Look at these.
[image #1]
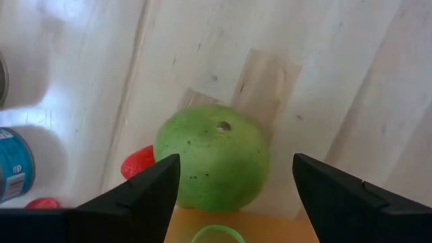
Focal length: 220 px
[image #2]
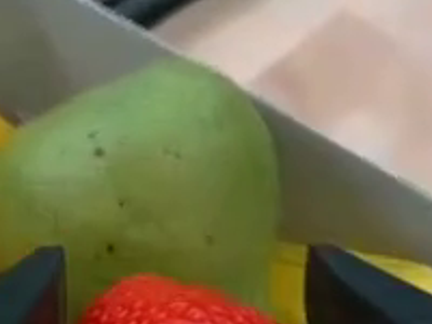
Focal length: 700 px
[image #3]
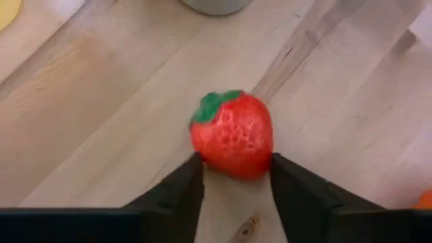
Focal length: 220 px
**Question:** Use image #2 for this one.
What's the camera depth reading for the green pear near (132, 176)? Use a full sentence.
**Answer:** The z-distance from the camera to the green pear near (132, 176) is 14 centimetres.

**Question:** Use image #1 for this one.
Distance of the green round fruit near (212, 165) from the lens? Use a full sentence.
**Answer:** Along the camera's viewing axis, the green round fruit near (212, 165) is 12 centimetres out.

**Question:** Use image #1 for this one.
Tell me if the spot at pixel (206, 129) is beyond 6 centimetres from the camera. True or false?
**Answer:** true

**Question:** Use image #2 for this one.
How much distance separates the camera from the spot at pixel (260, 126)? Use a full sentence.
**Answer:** The estimated depth of the spot at pixel (260, 126) from the camera is 17 centimetres.

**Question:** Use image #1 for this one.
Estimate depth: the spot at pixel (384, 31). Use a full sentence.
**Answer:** Seen from the camera, the spot at pixel (384, 31) lies at a depth of 15 centimetres.

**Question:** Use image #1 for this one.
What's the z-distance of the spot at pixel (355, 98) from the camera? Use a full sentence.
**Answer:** The camera sees the spot at pixel (355, 98) at a depth of 16 centimetres.

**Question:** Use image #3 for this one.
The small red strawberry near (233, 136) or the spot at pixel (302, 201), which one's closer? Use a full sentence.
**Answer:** Between the spot at pixel (302, 201) and the small red strawberry near (233, 136), the one that comes first in depth is the spot at pixel (302, 201).

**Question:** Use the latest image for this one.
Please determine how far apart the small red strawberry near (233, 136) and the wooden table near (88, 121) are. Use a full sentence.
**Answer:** The Euclidean distance from the small red strawberry near (233, 136) to the wooden table near (88, 121) measures 7 centimetres.

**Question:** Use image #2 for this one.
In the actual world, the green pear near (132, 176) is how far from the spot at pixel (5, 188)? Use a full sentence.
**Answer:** The estimated distance from the spot at pixel (5, 188) to the green pear near (132, 176) is 3 centimetres.

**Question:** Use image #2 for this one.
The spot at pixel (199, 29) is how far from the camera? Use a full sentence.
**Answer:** The spot at pixel (199, 29) has a depth from the camera of 34 centimetres.

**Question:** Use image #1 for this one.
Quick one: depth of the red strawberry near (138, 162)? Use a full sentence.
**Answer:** The photo places the red strawberry near (138, 162) at a depth of 18 centimetres.

